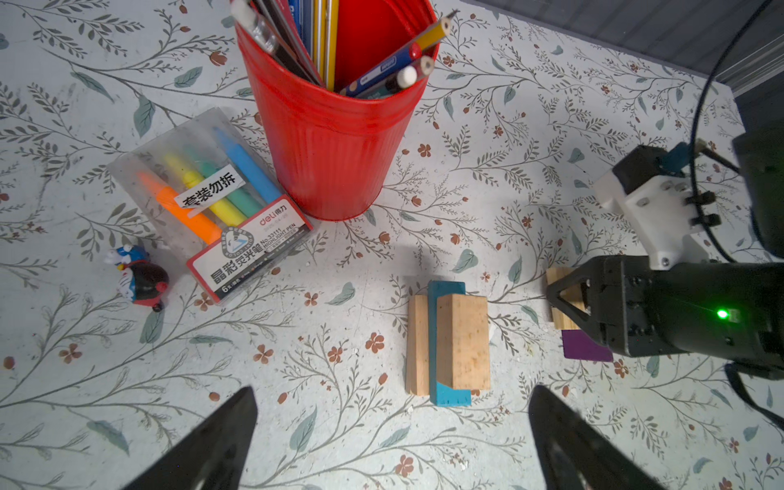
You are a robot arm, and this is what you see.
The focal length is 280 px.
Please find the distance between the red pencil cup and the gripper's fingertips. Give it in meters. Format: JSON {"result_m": 0.123}
